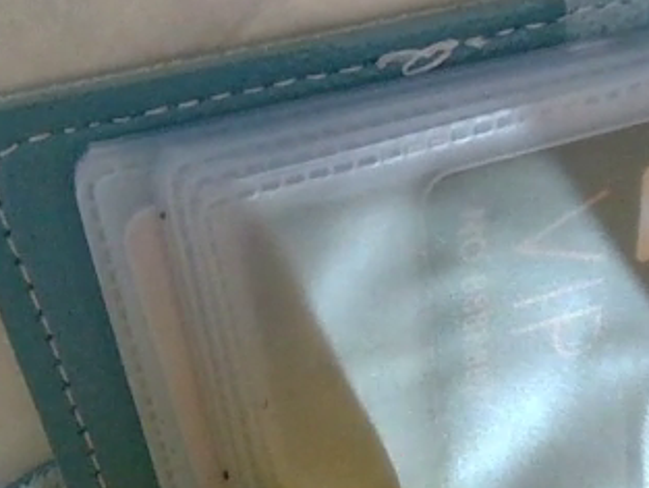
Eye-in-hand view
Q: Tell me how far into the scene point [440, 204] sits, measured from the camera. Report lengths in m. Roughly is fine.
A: 0.07m.
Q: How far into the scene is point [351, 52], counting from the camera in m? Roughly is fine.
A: 0.07m.
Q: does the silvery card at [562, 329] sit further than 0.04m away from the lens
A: Yes.
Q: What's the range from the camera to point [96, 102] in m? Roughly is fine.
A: 0.07m.
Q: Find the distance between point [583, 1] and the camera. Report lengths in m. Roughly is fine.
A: 0.08m.
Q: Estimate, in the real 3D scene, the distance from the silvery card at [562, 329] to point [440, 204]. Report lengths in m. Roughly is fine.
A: 0.02m.
